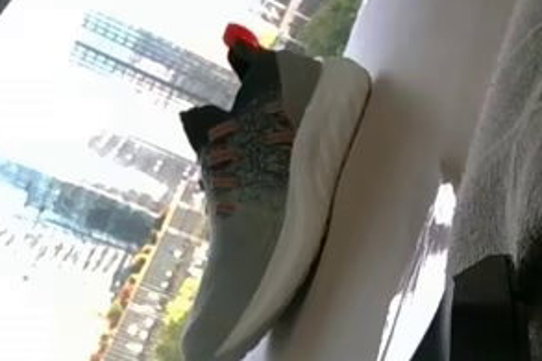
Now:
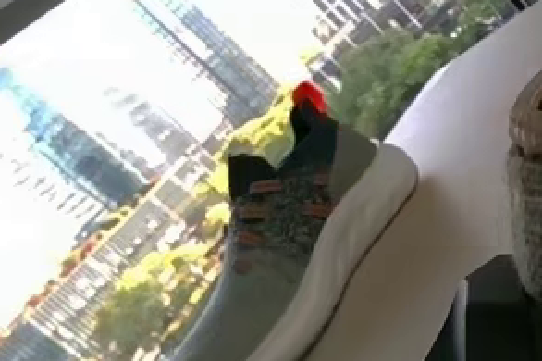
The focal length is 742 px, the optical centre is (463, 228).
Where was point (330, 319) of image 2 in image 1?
[326, 233]
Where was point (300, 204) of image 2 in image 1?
[262, 136]
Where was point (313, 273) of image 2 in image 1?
[294, 194]
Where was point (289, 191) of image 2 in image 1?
[247, 127]
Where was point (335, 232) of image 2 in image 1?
[304, 151]
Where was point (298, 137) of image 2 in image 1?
[240, 76]
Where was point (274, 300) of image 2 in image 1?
[266, 230]
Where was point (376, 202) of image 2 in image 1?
[336, 114]
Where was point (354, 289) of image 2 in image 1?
[340, 198]
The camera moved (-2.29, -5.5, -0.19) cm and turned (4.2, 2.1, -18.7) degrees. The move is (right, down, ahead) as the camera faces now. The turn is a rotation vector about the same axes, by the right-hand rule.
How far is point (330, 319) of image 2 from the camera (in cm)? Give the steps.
Match in image 1: (326, 233)
Lens distortion: small
Corrected for the turn = (326, 233) rotated by (-4.2, -2.1, 18.7) degrees = (295, 238)
Parallax in y = 238 - 319 = -81 px
Pixels from centre = 238 - 228 = 10 px
Depth = (focal length × move down - pixels from centre × move ahead) / parallax = (742 × (-5.5) - 10 × (-0.19)) / (-81) = (-4081 - (-1.9)) / (-81) = -4079.1 / (-81) = 50.4 cm
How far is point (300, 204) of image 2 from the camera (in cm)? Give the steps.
Match in image 1: (262, 136)
Lens distortion: small
Corrected for the turn = (262, 136) rotated by (-4.2, -2.1, 18.7) degrees = (267, 125)
Parallax in y = 125 - 204 = -79 px
Pixels from centre = 125 - 228 = -103 px
Depth = (focal length × move down - pixels from centre × move ahead) / parallax = (742 × (-5.5) - (-103) × (-0.19)) / (-79) = (-4081 - 19.57) / (-79) = -4100.57 / (-79) = 51.9 cm
